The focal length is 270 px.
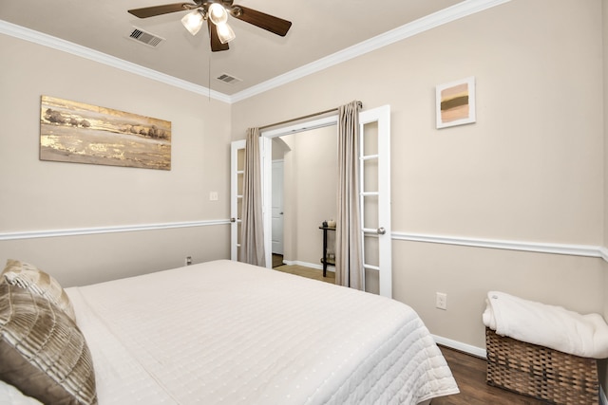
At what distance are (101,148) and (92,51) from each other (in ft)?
3.13

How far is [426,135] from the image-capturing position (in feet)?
7.65

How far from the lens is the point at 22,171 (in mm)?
2393

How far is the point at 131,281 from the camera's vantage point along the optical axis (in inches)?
76.9

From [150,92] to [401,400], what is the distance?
12.1 ft

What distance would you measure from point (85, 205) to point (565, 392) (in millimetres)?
3995

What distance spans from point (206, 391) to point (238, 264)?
5.25 ft

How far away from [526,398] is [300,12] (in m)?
3.09

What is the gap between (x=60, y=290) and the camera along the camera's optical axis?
1.29m

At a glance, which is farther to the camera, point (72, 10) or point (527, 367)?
point (72, 10)

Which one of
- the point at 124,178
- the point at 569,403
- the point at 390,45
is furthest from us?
the point at 124,178

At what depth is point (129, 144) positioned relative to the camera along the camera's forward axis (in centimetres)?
300

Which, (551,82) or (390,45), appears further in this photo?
(390,45)

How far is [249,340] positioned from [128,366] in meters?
0.43

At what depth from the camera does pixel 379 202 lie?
96.4 inches

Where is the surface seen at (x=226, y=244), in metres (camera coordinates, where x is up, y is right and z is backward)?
(-0.61, -1.12, -3.96)

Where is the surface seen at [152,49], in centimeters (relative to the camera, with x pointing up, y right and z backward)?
(152, -151, -272)

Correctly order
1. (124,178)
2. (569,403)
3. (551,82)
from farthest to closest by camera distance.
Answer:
(124,178) → (551,82) → (569,403)

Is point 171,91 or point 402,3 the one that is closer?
point 402,3

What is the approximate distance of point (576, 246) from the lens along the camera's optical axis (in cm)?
175

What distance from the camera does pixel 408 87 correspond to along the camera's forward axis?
242cm

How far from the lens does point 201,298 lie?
161 cm

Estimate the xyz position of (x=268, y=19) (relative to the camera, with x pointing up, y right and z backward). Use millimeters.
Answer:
(1139, -221, -1697)
